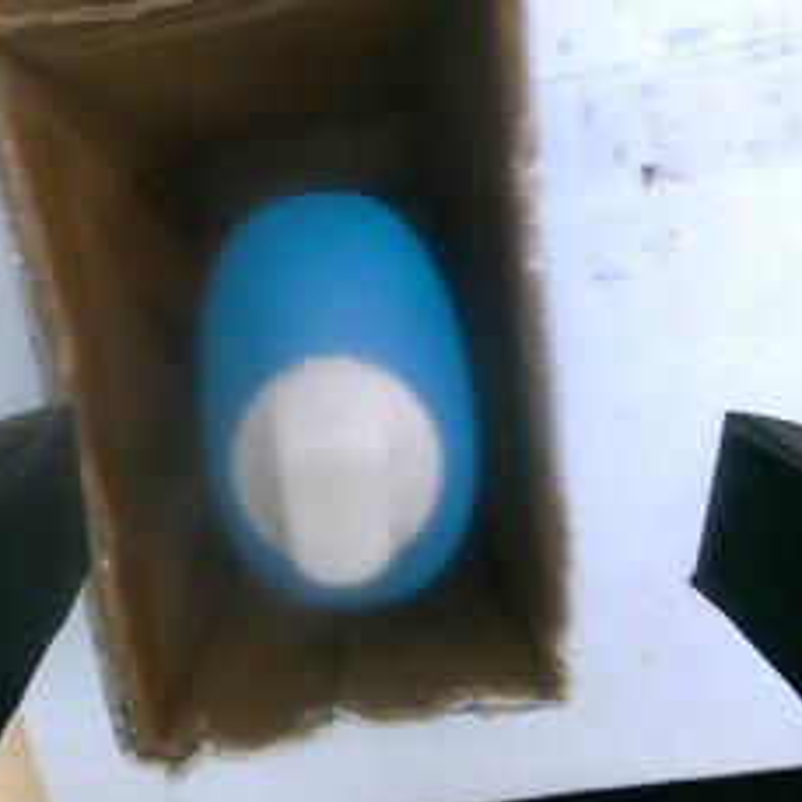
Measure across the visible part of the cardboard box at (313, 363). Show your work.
Actual size ≈ 9.6 cm
Endpoints: (55, 385), (544, 345)
Size in pixels = √((544 - 55)² + (385 - 345)²) = 491 px
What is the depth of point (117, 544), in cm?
16.3
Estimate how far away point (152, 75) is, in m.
0.18
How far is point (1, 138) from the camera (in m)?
0.14
